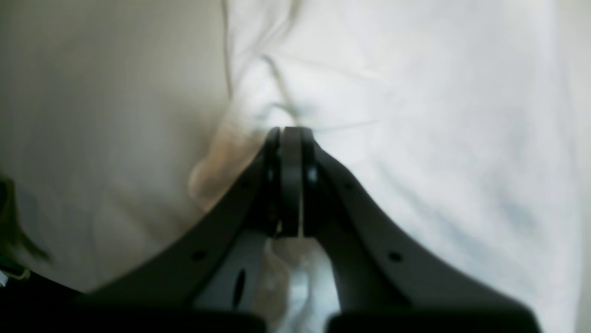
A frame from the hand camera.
### Please compute the straight-line distance between the surface at (207, 230) and the surface at (51, 157).
(A) 0.302 meters
(B) 0.461 meters
(C) 0.705 meters
(D) 0.197 meters
(A)

### Please compute the straight-line distance between the surface at (97, 239) and the surface at (507, 185).
(A) 0.095 meters
(B) 0.348 meters
(C) 0.226 meters
(D) 0.146 meters
(B)

### Please compute the straight-line distance between the surface at (146, 133) and the surface at (524, 64).
(A) 0.553 meters
(B) 0.065 meters
(C) 0.271 meters
(D) 0.133 meters
(C)

### At what distance from the camera does the surface at (51, 157) appear?
(A) 0.380 meters
(B) 0.259 meters
(B)

### distance camera the surface at (146, 133)
(A) 0.469 meters
(B) 0.220 meters
(B)

### The surface at (507, 185) — depth?
(A) 0.217 meters
(B) 0.147 meters
(C) 0.099 meters
(B)

### Less than 0.1 meters from the camera: is that where the surface at (207, 230) is?
(A) Yes
(B) No
(A)

### what is distance of the surface at (524, 64) to the camera
(A) 0.649 meters
(B) 0.231 meters
(C) 0.387 meters
(D) 0.138 meters
(D)

